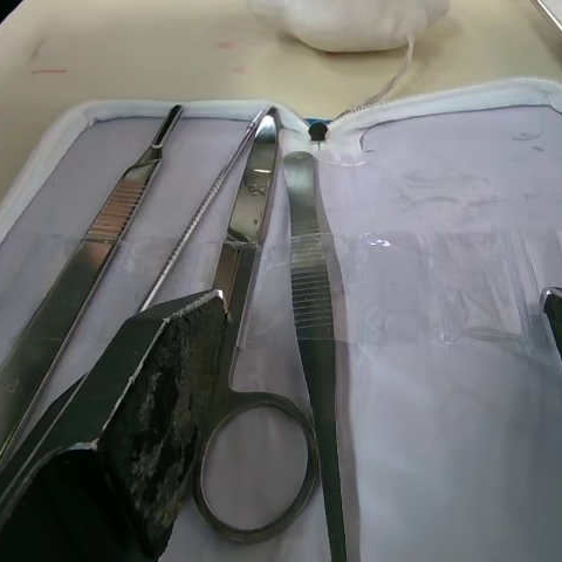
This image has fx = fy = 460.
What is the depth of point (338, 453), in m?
0.088
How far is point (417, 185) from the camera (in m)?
0.132
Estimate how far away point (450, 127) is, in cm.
14.6
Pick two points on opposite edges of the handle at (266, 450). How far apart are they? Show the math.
True span ≈ 2.6 cm
Endpoints: (227, 537), (289, 400)
Span in pixels = √((289 - 227)² + (537 - 400)²) = 150 px
